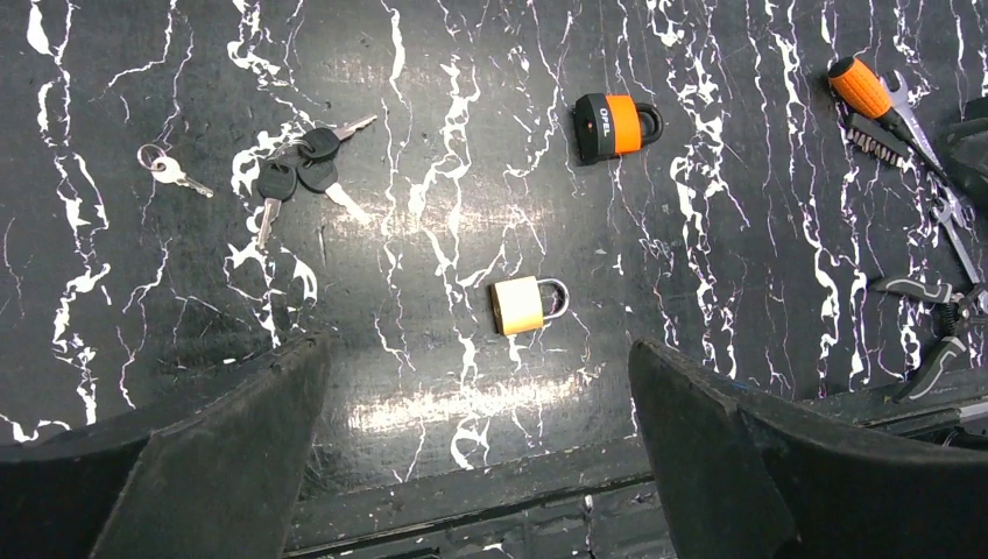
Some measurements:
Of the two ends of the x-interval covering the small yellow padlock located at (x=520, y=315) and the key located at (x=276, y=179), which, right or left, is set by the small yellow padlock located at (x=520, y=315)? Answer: right
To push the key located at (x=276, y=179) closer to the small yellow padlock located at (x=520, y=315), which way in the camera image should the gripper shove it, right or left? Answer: right
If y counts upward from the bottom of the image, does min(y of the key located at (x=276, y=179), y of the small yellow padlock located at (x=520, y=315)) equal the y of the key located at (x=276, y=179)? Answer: no
